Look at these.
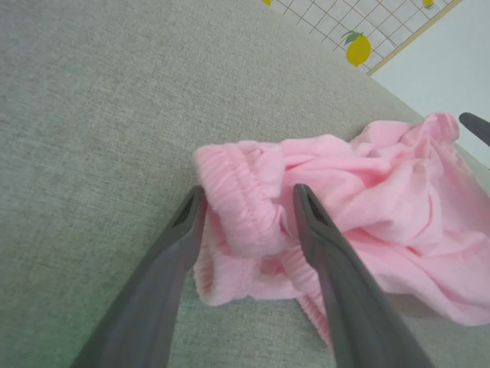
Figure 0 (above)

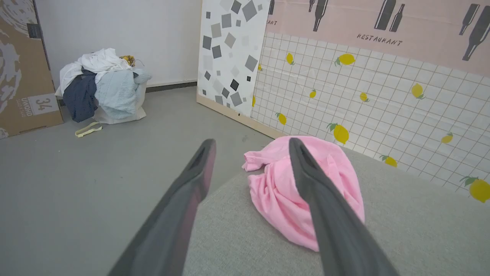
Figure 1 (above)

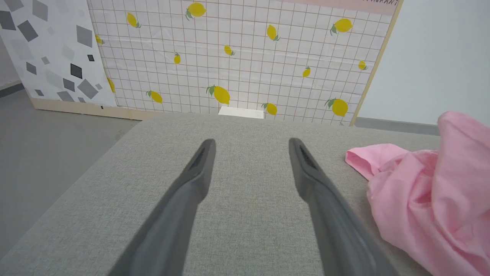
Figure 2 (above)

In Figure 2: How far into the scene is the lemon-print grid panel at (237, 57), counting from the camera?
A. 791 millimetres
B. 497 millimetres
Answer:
A. 791 millimetres
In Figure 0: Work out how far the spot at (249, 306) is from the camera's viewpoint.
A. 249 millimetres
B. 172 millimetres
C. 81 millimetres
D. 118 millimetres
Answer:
D. 118 millimetres
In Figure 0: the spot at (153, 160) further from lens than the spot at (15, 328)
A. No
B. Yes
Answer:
B. Yes
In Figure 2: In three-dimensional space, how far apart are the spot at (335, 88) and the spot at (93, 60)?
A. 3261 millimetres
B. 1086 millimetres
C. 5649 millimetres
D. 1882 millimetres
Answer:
B. 1086 millimetres
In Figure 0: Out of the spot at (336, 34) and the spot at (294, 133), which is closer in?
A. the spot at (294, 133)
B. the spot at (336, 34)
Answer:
A. the spot at (294, 133)
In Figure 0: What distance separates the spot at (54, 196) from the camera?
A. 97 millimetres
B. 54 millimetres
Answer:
A. 97 millimetres
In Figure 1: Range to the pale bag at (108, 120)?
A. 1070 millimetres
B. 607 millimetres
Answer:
A. 1070 millimetres
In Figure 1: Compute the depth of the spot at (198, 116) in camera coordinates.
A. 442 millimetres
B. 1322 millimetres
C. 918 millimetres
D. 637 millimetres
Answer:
B. 1322 millimetres
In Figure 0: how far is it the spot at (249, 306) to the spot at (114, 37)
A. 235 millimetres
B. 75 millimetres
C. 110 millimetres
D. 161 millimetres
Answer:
D. 161 millimetres
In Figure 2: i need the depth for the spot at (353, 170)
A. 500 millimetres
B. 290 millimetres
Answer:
B. 290 millimetres
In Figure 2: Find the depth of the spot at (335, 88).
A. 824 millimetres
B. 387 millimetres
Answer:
A. 824 millimetres
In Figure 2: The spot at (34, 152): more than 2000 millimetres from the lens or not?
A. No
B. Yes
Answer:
A. No
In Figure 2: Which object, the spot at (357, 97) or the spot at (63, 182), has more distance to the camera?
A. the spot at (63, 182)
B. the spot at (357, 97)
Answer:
B. the spot at (357, 97)
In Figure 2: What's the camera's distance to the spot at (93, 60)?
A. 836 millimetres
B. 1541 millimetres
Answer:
A. 836 millimetres
